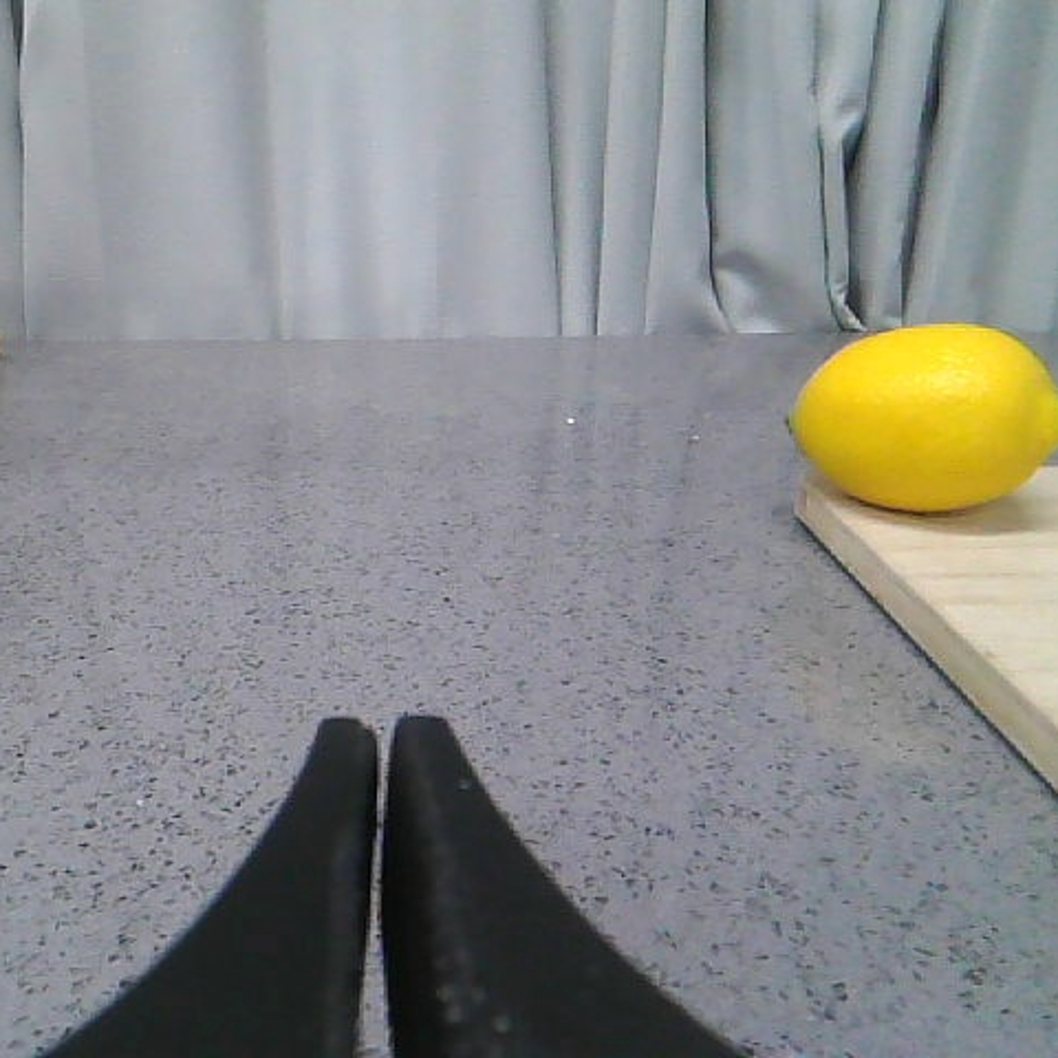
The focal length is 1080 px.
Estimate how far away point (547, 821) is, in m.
0.265
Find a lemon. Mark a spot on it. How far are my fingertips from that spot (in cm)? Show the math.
Where the fingertips would meet: at (381, 793), depth: about 11.6 cm
Lemon: at (935, 417), depth: about 36.1 cm
Forward = object depth - fingertip depth = 36.1 - 11.6 = 24.5 cm
Right of the fingertips: about 18.2 cm
Down from the fingertips: about -5.5 cm
Total distance = sqrt(forward^2 + right^2 + down^2) = sqrt(24.5^2 + 18.2^2 + (-5.5)^2) = 31.0 cm
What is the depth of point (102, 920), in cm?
23.8
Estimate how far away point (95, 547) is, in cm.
42.9
